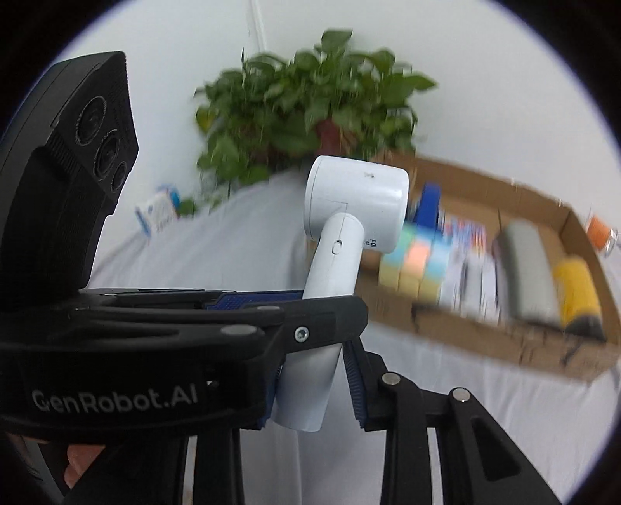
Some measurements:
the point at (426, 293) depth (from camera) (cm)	16.8
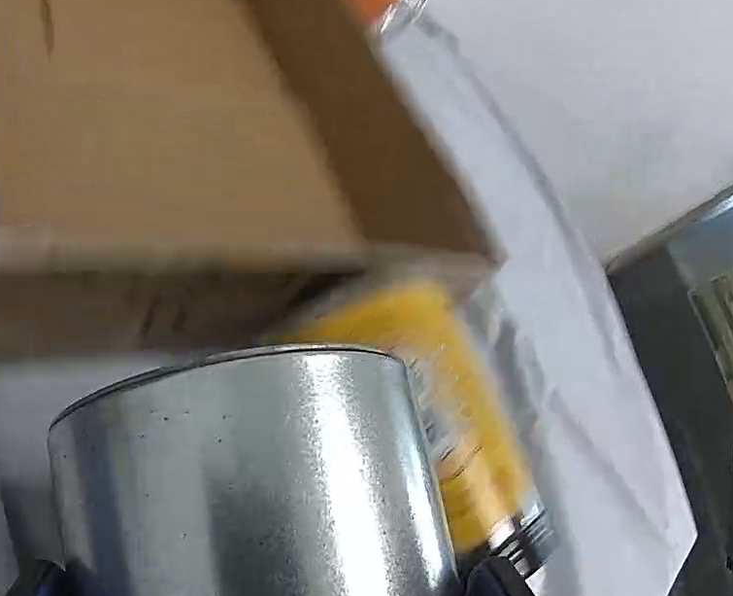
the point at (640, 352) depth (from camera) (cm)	239.2
